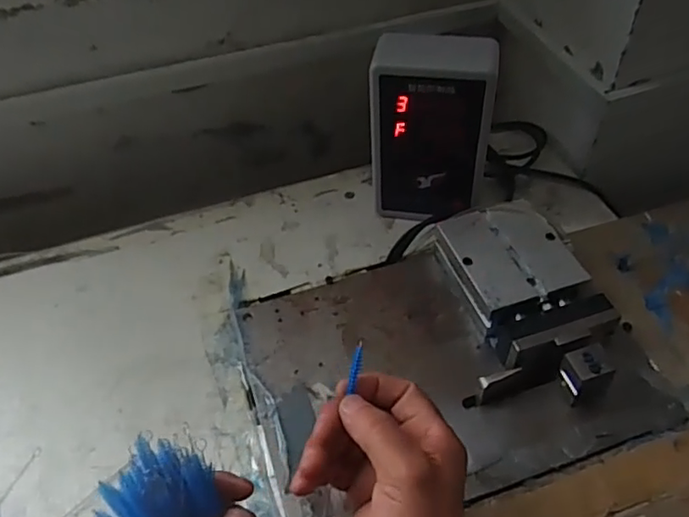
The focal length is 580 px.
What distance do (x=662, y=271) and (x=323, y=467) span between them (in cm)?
39.3

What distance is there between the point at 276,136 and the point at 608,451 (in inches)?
20.39

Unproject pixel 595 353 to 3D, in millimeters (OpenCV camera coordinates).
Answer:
(192, 72, 438)

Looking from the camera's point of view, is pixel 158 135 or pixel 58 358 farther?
pixel 158 135

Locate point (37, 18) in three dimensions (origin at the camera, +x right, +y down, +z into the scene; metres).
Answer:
(-0.290, -0.227, 0.557)

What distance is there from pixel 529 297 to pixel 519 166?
217mm

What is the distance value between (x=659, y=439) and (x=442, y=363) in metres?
0.173

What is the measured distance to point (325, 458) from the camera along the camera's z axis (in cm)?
34.6

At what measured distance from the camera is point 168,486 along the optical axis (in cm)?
32.4

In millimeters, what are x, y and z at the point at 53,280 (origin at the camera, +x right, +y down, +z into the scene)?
(-292, 23, 593)

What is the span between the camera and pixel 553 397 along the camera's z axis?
0.458 metres

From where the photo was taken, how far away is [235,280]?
0.571 metres

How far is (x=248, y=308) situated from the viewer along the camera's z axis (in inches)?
21.12

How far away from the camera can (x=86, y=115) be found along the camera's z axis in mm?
643

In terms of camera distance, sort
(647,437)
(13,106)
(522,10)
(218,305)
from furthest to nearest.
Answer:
(522,10)
(13,106)
(218,305)
(647,437)

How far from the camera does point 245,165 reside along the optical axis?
2.472 ft

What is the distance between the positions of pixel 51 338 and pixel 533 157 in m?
0.521

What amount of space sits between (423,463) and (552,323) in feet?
0.669

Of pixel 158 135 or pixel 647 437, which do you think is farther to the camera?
pixel 158 135

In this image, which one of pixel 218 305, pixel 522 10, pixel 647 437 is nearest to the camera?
pixel 647 437

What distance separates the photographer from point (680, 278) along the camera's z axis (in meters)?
0.536

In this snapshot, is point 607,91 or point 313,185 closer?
point 607,91

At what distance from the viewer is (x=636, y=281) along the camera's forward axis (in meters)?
0.542
